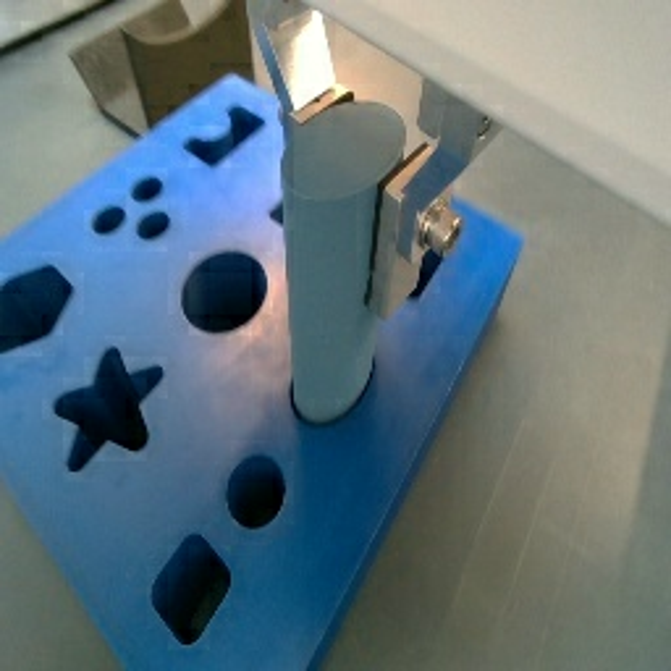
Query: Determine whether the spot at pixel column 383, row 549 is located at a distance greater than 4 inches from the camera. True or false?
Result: true
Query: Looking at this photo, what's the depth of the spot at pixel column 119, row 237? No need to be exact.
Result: It's about 9 inches away.
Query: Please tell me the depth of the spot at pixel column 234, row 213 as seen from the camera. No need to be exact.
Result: Around 9 inches.
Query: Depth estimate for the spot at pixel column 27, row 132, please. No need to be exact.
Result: 14 inches from the camera.
